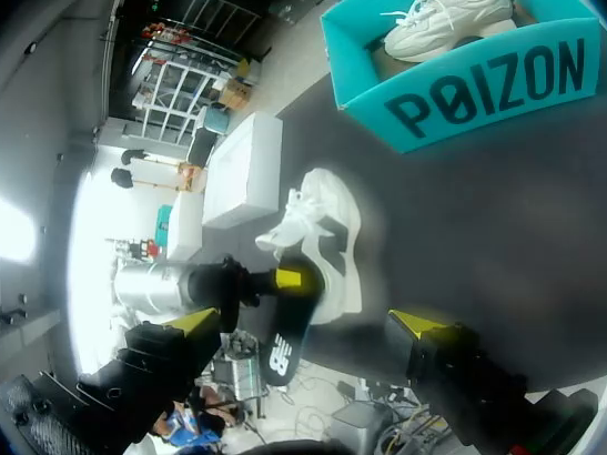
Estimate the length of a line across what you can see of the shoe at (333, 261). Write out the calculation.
Actual size ≈ 22.8 cm
Edges: (288, 196), (361, 301)
Apparent size = √((361 − 288)² + (301 − 196)²) = 128 px
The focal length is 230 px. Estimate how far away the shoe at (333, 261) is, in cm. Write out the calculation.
Distance from the camera = focal length × actual size ÷ apparent size = 230 × 22.8 ÷ 128 = 41.0 cm
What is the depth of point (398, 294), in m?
0.338
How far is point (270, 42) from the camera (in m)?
2.830
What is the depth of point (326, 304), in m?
0.357
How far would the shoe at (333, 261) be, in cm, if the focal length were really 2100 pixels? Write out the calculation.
Distance from the camera = focal length × actual size ÷ apparent size = 2100 × 22.8 ÷ 128 = 374.1 cm
